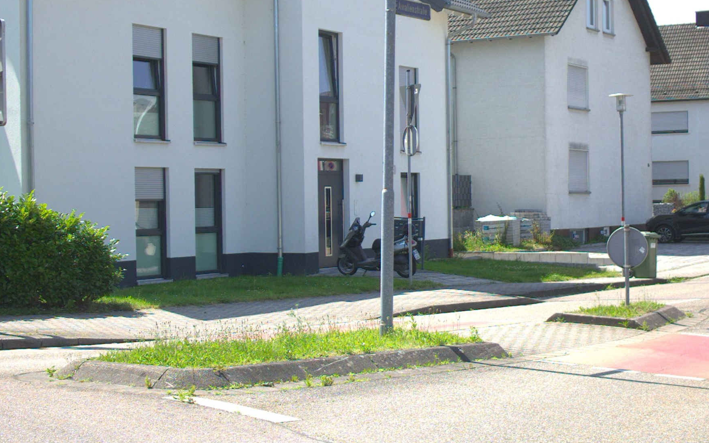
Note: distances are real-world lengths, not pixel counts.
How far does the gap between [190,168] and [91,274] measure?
7686mm

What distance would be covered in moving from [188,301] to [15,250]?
3255 millimetres

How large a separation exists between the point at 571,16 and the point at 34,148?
24.1m

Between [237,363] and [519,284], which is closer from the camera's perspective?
[237,363]

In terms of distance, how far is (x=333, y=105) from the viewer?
98.9 ft

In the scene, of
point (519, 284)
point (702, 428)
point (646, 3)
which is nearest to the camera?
point (702, 428)

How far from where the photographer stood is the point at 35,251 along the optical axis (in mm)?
20250

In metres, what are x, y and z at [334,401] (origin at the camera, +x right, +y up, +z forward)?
(-0.16, -1.41, 10.86)

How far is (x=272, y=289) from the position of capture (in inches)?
978

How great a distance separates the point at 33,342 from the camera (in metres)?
16.7

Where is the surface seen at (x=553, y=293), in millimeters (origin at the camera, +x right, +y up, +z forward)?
(3991, -1428, 27720)

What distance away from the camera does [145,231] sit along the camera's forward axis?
26993 millimetres

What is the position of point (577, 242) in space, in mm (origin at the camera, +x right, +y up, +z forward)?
(7073, -674, 44011)

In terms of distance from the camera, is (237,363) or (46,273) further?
(46,273)

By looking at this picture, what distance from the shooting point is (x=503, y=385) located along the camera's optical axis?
12426mm

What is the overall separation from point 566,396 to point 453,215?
26374mm

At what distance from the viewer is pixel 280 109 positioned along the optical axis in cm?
2990

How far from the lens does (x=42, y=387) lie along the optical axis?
1128 centimetres

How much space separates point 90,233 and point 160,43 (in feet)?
25.1

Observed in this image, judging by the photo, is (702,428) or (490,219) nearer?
(702,428)

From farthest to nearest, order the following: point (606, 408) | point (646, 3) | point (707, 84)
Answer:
point (707, 84), point (646, 3), point (606, 408)

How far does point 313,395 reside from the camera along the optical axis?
11262 mm

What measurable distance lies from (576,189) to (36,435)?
38020 mm
